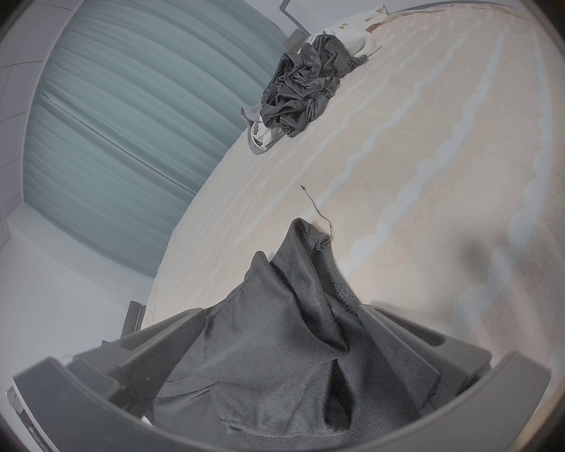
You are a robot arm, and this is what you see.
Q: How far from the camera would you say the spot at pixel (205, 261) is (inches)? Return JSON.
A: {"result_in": 13.2}
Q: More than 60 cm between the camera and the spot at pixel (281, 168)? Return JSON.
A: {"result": false}
